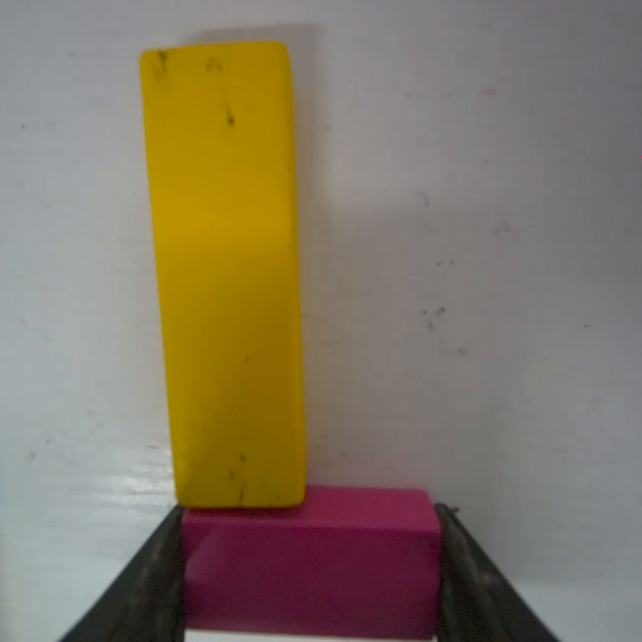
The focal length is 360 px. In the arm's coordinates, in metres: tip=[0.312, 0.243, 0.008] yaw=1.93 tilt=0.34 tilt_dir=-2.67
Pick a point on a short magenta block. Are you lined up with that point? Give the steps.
Short magenta block: at (312, 560)
Where the gripper would land: (321, 527)
Error right in the picture ≈ -0.002 m
Error up in the picture ≈ 0.003 m
Picture right, in the arm's axes = (cos(yaw), sin(yaw)) = (cos(1.93), sin(1.93)) = (-0.352, 0.936)
Picture up, in the arm's axes = (-sin(yaw), cos(yaw)) = (-0.936, -0.352)
Move = error right × picture right + error up × picture up = -0.002 × (-0.352, 0.936) + 0.003 × (-0.936, -0.352) = (-0.002, -0.003) m
Target = tip + move = (0.312, 0.243) + (-0.002, -0.003) = (0.310, 0.240) m
Distance to move = √((-0.002)² + (-0.003)²) = 0.004 m
Lined up (within 0.02 m)? 0.004 < 0.02, so yes
